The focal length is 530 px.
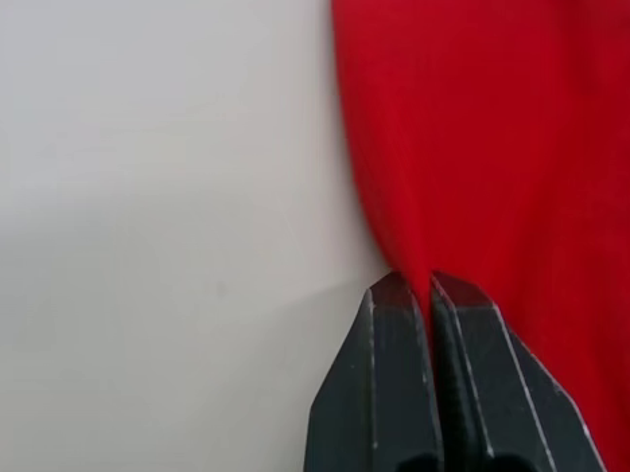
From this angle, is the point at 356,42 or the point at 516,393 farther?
the point at 356,42

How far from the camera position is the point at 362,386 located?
0.206ft

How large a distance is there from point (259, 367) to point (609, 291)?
2.66 inches

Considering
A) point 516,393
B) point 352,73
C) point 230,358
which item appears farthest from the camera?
point 352,73

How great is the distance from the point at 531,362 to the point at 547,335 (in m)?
0.029

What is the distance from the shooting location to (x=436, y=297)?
7.7 cm

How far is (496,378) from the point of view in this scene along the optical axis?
62 millimetres

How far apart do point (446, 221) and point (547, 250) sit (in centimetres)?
2.1

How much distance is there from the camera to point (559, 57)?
0.480 feet

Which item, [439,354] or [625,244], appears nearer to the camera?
[439,354]

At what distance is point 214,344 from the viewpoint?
0.095 m

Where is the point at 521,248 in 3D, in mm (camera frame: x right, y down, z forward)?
(41, 2, 102)

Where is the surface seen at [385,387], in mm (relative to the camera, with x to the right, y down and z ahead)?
(8, 18, 61)

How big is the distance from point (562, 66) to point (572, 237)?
0.065m

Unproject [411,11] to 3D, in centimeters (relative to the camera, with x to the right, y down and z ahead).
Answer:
(2.7, -6.4, 15.0)

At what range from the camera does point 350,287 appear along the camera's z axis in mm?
103

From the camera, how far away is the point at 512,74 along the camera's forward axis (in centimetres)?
13.9

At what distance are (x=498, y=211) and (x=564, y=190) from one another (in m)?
0.018

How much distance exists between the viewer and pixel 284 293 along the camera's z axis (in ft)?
0.332

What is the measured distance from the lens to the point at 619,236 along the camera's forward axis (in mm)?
105

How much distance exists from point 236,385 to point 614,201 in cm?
8.8

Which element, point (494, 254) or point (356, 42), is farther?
point (356, 42)

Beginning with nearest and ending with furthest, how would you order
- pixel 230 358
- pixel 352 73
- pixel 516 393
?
pixel 516 393 → pixel 230 358 → pixel 352 73
